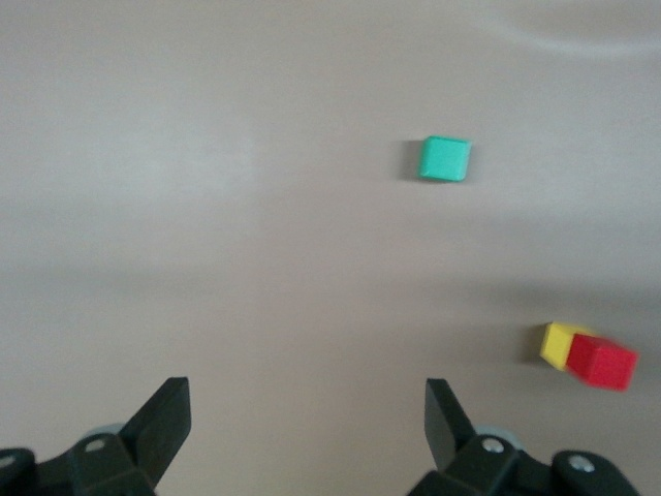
So is the green cube left of the fingers, or right of them?
=> Right
Along the approach vector, what's the offset from the TCP to the green cube in m?
=> 0.331m
Let me know the depth of the red block. Answer in m.
=> 0.463m
